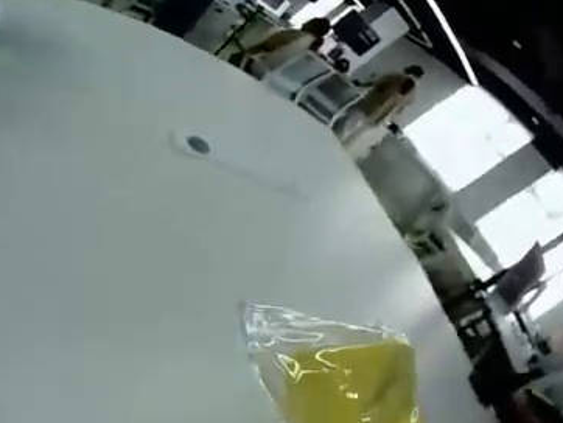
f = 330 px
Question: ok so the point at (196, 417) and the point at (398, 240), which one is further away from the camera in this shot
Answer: point at (398, 240)

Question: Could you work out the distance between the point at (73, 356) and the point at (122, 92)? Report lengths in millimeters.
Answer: 391

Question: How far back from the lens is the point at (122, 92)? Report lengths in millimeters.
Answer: 436

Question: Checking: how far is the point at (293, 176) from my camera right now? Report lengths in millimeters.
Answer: 649

